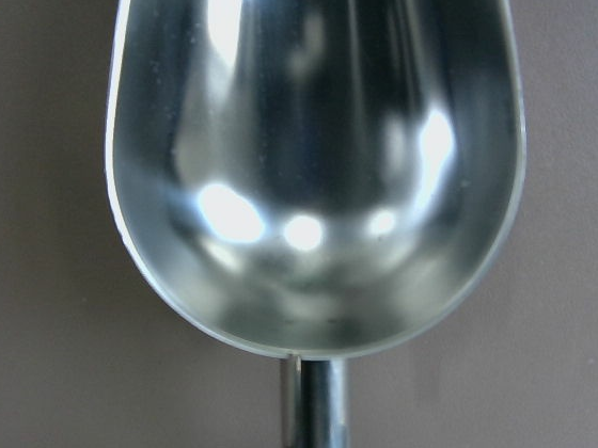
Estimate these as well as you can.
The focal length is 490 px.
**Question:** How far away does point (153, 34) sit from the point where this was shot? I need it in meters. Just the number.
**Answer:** 0.125

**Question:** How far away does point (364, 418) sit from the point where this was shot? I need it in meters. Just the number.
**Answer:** 0.182

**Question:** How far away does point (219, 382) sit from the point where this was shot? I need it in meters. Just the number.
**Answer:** 0.179

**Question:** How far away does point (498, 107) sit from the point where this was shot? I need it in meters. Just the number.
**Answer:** 0.129

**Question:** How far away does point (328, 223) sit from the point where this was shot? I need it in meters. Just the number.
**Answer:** 0.144

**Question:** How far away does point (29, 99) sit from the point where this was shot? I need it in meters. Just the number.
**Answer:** 0.155

